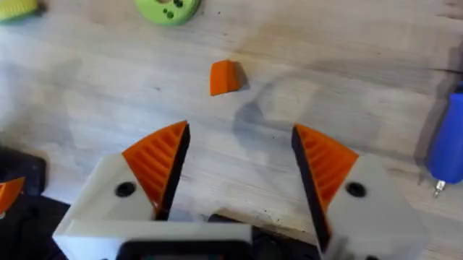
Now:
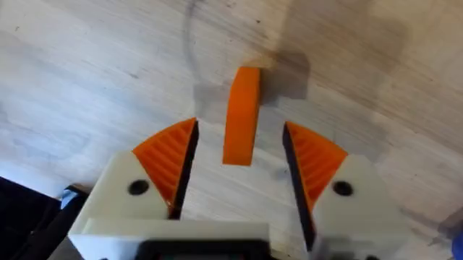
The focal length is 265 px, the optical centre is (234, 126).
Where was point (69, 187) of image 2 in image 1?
hidden
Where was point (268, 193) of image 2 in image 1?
[269, 164]
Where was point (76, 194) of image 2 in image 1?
hidden
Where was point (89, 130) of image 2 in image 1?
[129, 139]
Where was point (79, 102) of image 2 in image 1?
[123, 118]
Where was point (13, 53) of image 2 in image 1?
[82, 93]
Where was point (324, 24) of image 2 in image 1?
[270, 26]
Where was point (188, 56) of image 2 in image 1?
[192, 67]
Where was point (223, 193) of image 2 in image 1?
[234, 173]
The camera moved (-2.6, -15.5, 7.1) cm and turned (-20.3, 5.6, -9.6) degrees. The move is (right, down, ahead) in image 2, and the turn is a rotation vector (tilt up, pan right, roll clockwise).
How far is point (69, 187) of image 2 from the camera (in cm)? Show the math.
Same point in image 1: hidden, so can't triangulate
Depth ≈ 35.0 cm
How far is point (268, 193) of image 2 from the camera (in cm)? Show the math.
Same point in image 1: (269, 164)
Lens distortion: small
Corrected for the turn = (269, 164) rotated by (20.3, -5.6, 9.6) degrees = (244, 73)
Shift in y = 73 − 193 = -120 px
Pixels from centre = 73 − 126 = -53 px
Depth = (focal length × move down − pixels from centre × move ahead) ÷ shift = (265 × (-15.5) − (-53) × 7.1) ÷ (-120) = (-4107.5 − (-376.3)) ÷ (-120) = -3731.2 ÷ (-120) = 31.1 cm
